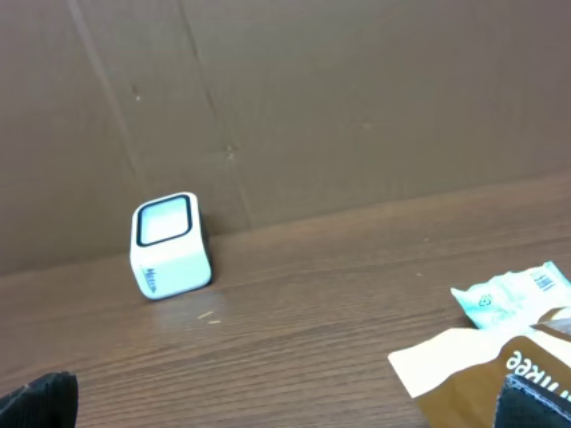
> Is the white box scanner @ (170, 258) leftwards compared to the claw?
Yep.
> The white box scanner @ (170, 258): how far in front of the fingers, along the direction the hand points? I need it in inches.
15.4 inches along the approach axis.
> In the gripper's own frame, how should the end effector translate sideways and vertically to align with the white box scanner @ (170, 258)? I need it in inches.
You'd move 5.5 inches left and 6.6 inches down.
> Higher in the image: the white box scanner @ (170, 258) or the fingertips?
In the image, the white box scanner @ (170, 258) appears higher than the fingertips.
